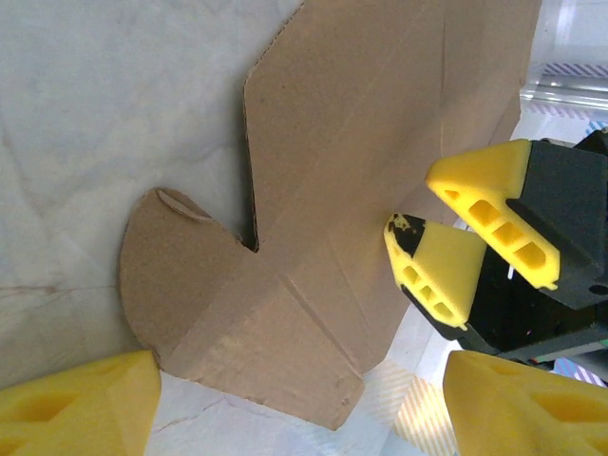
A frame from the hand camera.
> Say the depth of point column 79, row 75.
0.063 metres
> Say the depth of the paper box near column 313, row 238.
0.145 metres
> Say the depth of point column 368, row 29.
0.127 metres
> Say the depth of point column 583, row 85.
0.523 metres
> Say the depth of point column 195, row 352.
0.111 metres
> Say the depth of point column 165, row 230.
0.087 metres
